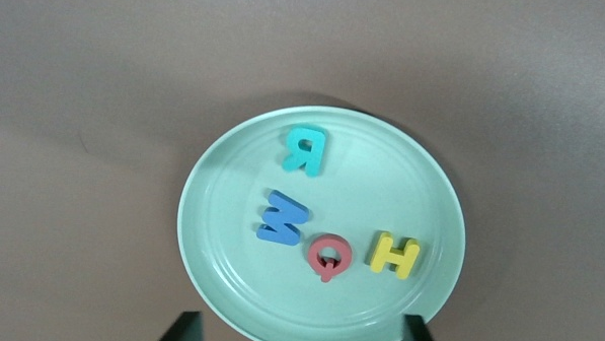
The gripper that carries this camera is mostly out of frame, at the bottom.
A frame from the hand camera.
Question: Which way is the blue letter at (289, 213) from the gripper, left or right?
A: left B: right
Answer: A

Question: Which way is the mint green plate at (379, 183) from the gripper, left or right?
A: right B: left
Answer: A

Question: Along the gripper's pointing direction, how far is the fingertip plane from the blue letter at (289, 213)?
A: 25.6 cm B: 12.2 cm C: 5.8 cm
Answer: B

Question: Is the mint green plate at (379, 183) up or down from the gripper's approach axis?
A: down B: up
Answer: B

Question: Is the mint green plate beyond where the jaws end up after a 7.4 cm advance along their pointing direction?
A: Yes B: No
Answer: A

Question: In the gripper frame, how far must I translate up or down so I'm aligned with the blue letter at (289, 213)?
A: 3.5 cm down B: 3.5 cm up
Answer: B

